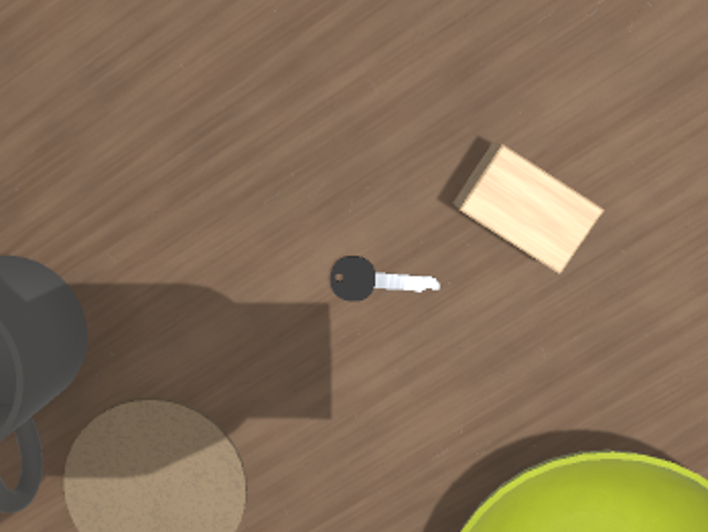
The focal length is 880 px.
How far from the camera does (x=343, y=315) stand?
1.415 feet

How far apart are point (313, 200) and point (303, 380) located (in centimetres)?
9.1

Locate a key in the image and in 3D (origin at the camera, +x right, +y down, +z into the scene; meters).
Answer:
(368,279), at (0.007, 0.007, 0.425)

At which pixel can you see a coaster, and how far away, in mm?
(155, 486), 444 mm

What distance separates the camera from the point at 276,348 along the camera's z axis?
0.435 meters

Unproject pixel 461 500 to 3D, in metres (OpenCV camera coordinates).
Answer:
(0.055, 0.119, 0.444)

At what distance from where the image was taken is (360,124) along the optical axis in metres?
0.417

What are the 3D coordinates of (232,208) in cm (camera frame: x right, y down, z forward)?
(-5.9, -2.8, 42.5)

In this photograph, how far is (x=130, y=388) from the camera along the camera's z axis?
0.441 metres

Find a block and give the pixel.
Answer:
(528,206)

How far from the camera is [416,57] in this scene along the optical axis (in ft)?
1.349

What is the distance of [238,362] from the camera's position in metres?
0.437

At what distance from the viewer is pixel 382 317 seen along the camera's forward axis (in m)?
0.431

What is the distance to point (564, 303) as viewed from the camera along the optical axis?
0.427 m
